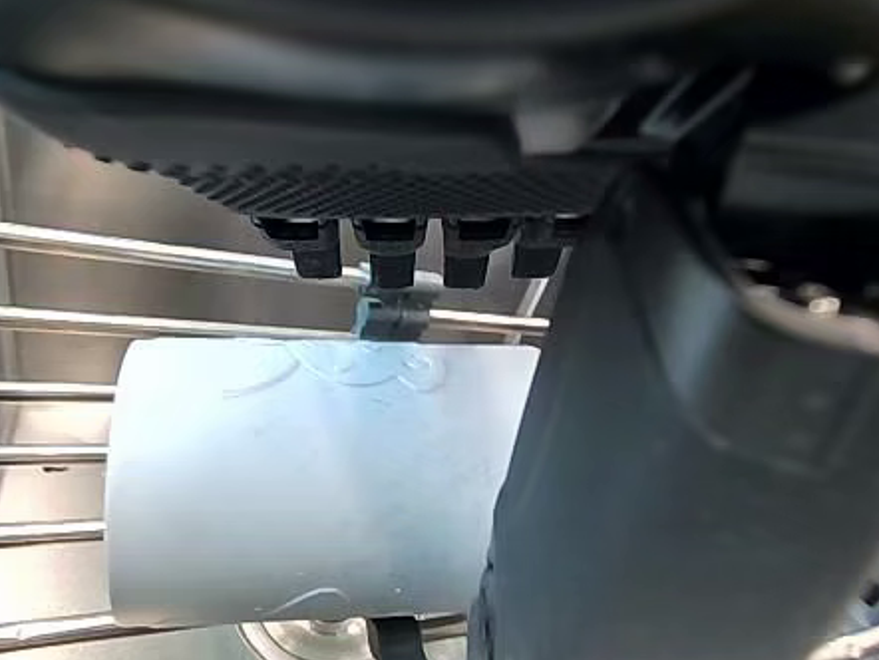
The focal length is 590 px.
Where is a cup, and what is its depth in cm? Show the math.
Location: (305, 480)
Opposite edges: (318, 619), (322, 341)
Size in the image = sqrt((322 - 318)^2 + (619 - 341)^2) = 278 px
True size ≈ 6.8 cm
Distance = focal length * true size / size in the image = 590 * 6.8 / 278 = 14.4 cm
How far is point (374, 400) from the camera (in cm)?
14.5
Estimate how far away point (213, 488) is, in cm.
13.2
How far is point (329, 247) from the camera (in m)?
0.125
